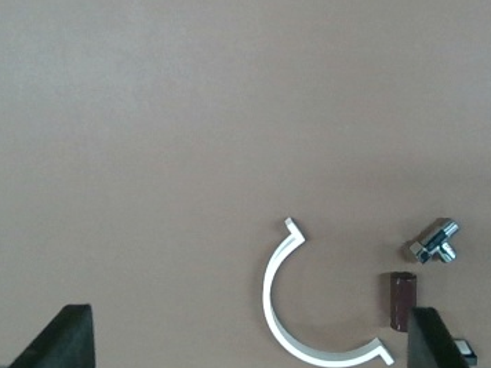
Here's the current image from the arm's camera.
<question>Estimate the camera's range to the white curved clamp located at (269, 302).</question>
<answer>595 mm</answer>
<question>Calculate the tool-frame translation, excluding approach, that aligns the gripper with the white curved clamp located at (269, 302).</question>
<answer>7 mm left / 161 mm down</answer>
